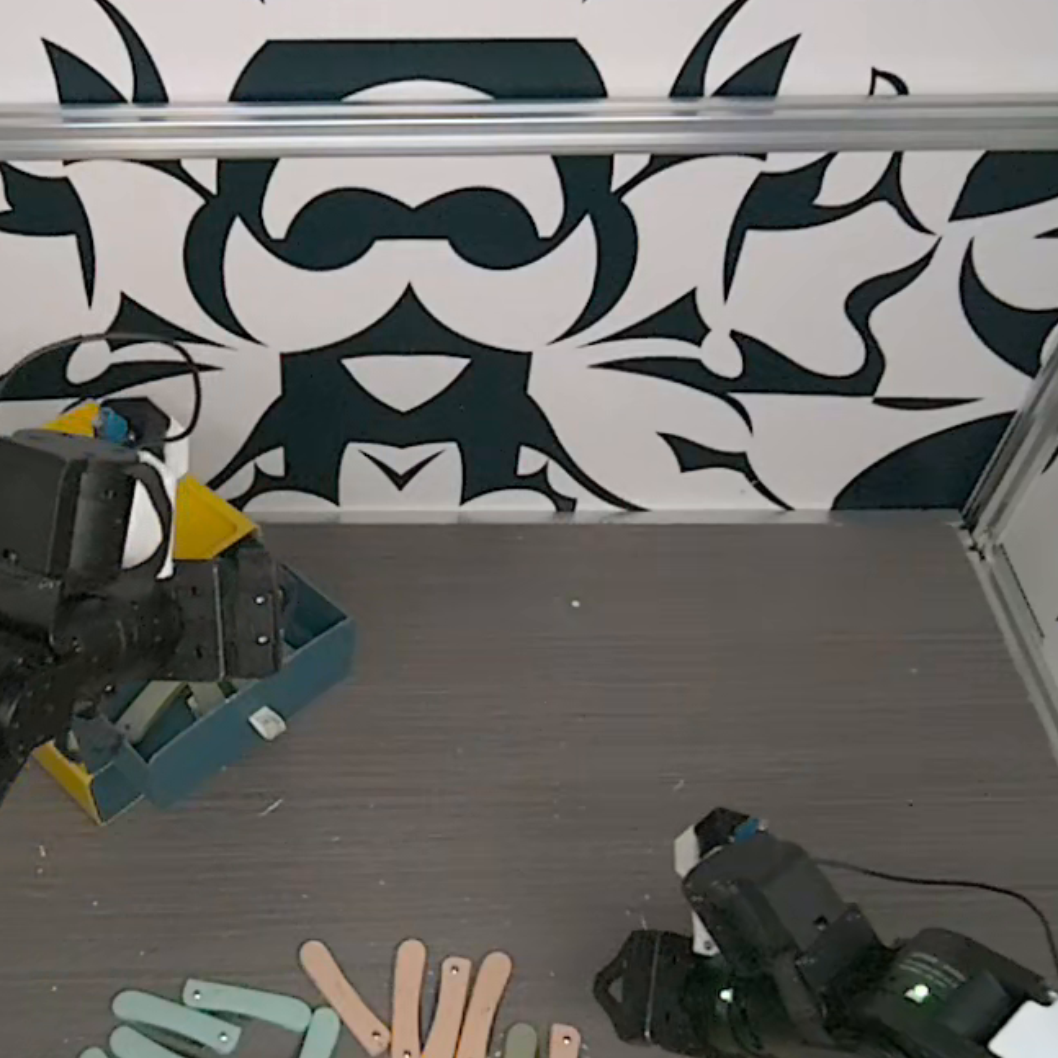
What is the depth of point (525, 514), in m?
1.27
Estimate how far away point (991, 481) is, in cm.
122.1
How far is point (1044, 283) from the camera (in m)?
1.06
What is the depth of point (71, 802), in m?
1.01
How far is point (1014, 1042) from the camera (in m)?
0.54
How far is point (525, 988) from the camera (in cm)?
92.2
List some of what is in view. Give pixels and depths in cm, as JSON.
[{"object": "mint folding knife top", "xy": [288, 1016], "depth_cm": 90.8}, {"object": "mint folding knife", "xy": [134, 1008], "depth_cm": 90.7}]
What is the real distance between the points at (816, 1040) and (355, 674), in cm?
42.5
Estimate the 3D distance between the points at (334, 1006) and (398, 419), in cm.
55.5
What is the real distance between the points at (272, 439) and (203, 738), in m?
0.46
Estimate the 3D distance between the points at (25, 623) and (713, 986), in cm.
43.3
